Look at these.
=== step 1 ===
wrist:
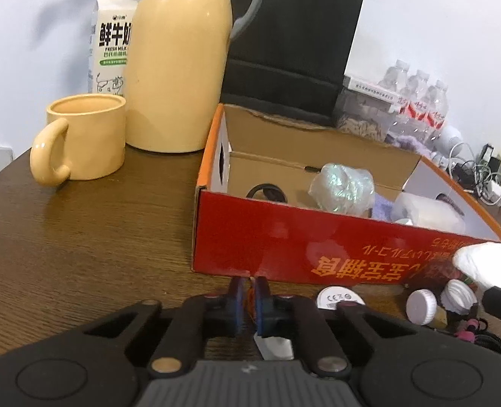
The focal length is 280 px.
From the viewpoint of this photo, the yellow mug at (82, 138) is 25 centimetres away.
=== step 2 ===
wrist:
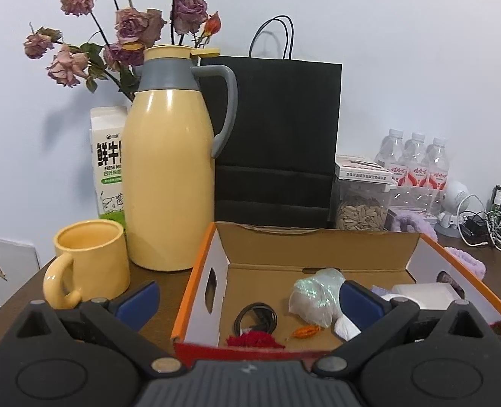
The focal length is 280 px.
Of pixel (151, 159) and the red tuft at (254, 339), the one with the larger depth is pixel (151, 159).
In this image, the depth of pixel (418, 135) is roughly 55 centimetres.
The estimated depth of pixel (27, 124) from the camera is 58 centimetres.
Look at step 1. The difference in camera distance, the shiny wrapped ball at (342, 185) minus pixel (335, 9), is -11 centimetres.
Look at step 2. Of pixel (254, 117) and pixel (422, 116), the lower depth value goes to pixel (254, 117).
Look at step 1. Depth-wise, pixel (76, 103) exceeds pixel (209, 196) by 12 centimetres.
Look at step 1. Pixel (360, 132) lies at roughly 49 centimetres from the camera.
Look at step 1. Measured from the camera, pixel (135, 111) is 33 centimetres away.
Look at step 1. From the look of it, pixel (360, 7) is 37 centimetres from the camera.
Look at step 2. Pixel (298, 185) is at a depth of 50 centimetres.
